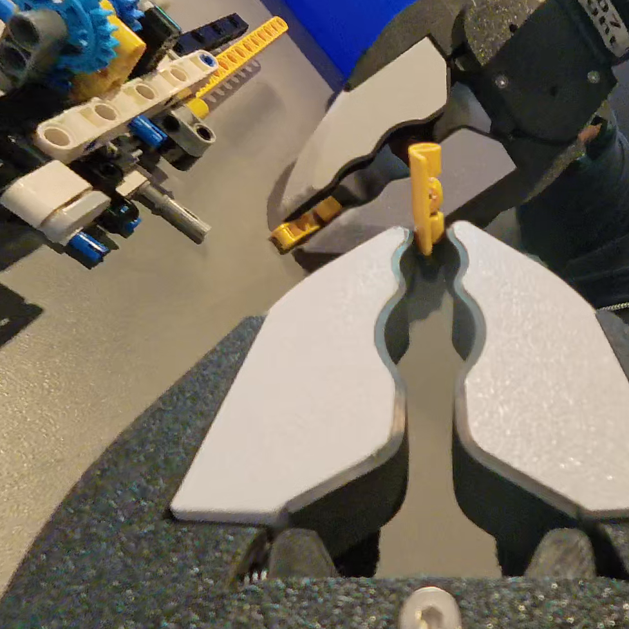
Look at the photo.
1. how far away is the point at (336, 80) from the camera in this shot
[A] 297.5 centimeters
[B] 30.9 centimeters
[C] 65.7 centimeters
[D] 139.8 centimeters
B
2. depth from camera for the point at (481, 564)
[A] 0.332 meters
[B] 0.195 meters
B
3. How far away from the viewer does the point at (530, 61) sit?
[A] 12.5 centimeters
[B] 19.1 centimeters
B
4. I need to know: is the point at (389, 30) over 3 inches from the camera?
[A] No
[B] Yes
B
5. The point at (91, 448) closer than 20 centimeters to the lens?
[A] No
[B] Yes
B
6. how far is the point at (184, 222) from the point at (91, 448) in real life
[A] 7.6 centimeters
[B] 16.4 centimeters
A
